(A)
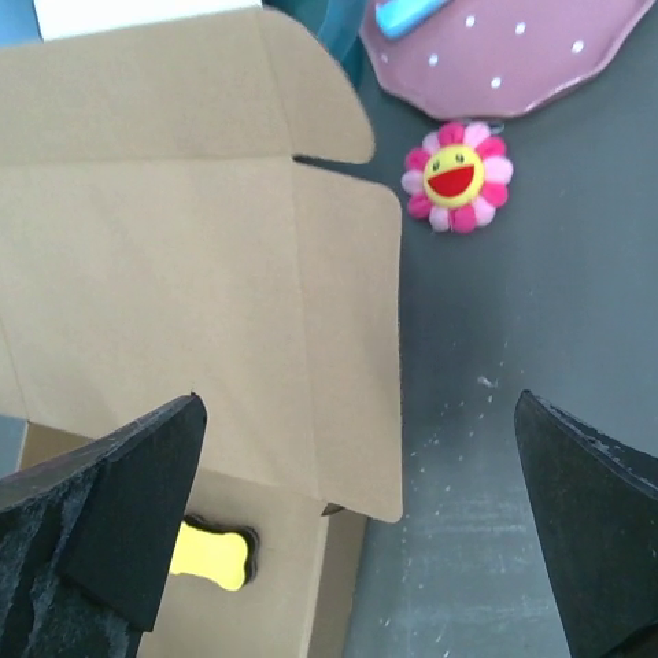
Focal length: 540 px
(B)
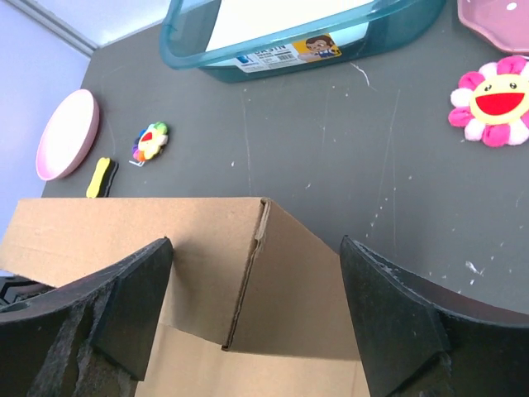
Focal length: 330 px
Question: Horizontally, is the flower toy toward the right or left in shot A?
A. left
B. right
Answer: B. right

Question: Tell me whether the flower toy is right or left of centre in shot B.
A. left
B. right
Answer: B. right

